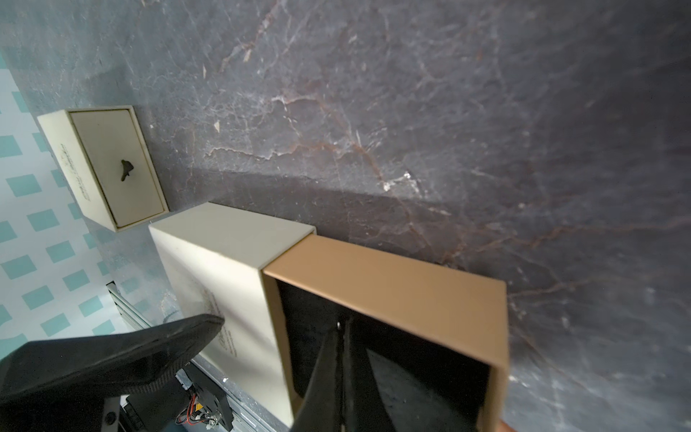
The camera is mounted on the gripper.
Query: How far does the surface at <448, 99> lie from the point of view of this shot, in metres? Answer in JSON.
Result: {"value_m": 0.070}
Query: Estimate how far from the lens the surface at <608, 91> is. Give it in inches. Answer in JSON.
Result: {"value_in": 2.1}
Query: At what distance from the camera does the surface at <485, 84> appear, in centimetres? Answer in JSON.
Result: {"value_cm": 6.4}
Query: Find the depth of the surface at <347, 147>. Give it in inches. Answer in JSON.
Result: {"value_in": 3.6}
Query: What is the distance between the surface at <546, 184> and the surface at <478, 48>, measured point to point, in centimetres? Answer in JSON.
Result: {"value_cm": 3.8}
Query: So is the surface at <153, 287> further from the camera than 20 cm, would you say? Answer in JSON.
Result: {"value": true}
